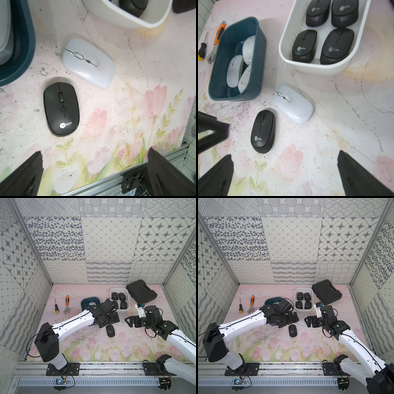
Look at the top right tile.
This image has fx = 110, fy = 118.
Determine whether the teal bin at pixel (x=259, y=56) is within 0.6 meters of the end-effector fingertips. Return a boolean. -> true
